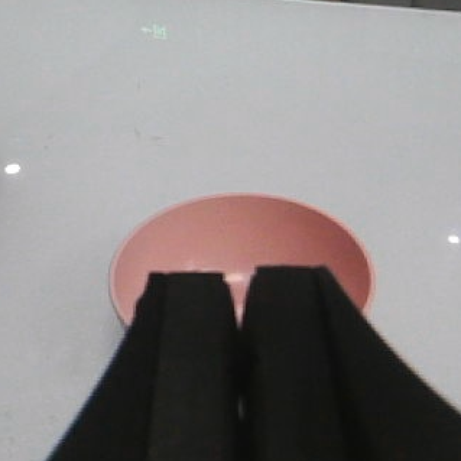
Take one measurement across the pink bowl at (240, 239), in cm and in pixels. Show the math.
Physical size ≈ 13.9 cm
Edges: (111, 261), (366, 251)
Size in the image = √((366 − 111)² + (261 − 251)²) = 255 px
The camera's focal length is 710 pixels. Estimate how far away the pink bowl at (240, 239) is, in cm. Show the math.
Distance = focal length × physical size ÷ size in the image = 710 × 13.9 ÷ 255 = 38.7 cm
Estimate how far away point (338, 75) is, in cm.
71.2
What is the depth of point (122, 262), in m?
0.385
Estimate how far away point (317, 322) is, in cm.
10.0
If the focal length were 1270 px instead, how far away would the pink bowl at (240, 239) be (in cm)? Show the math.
Distance = focal length × physical size ÷ size in the image = 1270 × 13.9 ÷ 255 = 69.2 cm
